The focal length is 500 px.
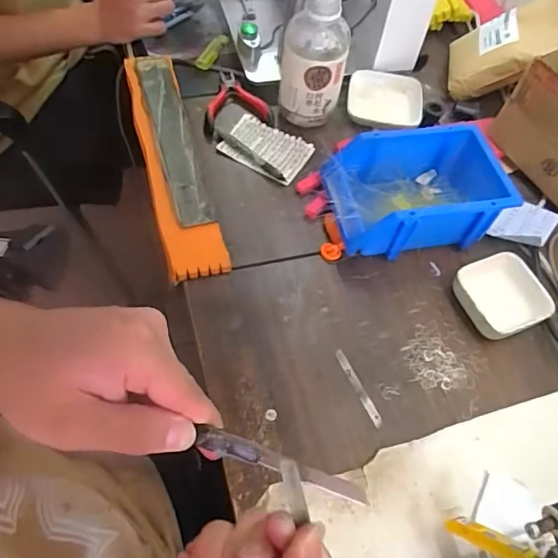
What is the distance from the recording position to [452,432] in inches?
18.14

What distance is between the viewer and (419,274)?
55.5cm

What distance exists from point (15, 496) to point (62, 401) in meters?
0.101

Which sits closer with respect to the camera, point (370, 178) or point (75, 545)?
point (75, 545)

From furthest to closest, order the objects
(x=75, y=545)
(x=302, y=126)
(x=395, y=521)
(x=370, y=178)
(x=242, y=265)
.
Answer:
(x=302, y=126)
(x=370, y=178)
(x=242, y=265)
(x=395, y=521)
(x=75, y=545)

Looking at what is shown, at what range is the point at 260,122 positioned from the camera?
2.146 ft

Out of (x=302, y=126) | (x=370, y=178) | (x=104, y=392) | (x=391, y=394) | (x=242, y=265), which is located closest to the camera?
(x=104, y=392)

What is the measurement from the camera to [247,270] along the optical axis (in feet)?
1.751

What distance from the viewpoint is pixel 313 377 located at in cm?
47.8

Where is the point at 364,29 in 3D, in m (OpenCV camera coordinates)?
(0.119, -0.346, 0.696)

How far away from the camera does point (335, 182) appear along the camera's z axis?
56.8cm

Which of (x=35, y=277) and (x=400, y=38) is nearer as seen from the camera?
(x=35, y=277)

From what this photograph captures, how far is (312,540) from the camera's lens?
0.795 ft

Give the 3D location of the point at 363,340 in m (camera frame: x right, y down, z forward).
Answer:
(0.086, 0.063, 0.509)

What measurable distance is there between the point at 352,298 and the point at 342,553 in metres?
0.238

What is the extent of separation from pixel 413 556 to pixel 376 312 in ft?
0.734

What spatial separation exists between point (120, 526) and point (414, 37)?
0.676m

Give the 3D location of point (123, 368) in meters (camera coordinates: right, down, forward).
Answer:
(-0.078, 0.044, 0.250)

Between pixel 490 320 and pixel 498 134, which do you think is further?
pixel 498 134

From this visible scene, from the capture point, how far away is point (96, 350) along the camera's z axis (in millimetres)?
247

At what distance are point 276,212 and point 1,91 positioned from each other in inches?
19.11

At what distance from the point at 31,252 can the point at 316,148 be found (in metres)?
0.417

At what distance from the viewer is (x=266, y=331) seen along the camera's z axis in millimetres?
500
